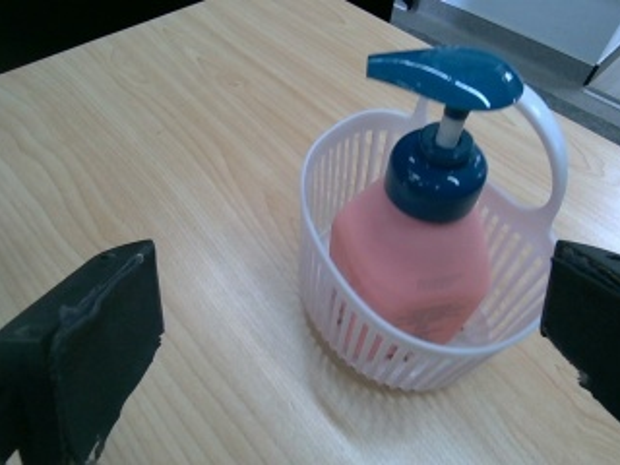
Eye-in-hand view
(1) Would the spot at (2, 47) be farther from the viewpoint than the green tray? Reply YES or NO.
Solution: No green tray in view, so I can't say.
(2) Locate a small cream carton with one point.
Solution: I can't find the small cream carton in this picture.
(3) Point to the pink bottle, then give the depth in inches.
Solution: (413, 262), 6.8 inches
